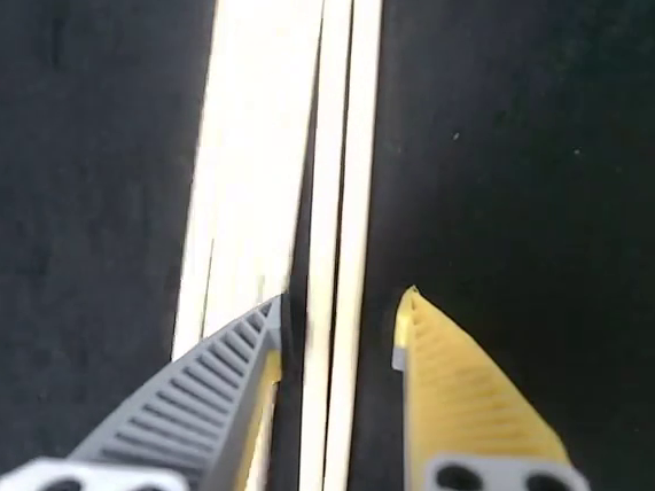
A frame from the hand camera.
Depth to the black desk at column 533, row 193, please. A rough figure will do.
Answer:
That's 0.12 m.
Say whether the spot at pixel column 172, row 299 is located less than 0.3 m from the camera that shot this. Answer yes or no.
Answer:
yes
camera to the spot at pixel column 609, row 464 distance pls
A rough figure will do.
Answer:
The depth is 0.13 m.
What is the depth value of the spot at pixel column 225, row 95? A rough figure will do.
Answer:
It's roughly 0.12 m from the lens.
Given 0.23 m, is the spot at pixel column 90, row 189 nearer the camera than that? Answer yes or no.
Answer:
yes
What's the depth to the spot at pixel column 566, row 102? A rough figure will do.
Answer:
Its depth is about 0.12 m.
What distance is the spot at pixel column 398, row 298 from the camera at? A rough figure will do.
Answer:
Roughly 0.13 m.
